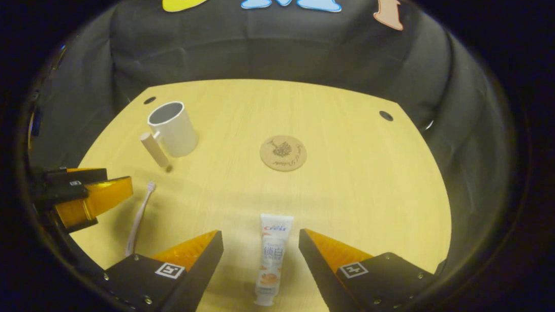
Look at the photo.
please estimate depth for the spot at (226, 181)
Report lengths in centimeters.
25.4
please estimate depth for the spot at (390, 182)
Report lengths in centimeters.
27.6
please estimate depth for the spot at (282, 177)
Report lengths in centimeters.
27.3
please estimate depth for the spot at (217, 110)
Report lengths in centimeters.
40.2
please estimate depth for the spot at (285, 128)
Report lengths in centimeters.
36.1
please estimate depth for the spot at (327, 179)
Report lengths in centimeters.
27.7
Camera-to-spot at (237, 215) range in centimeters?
21.8
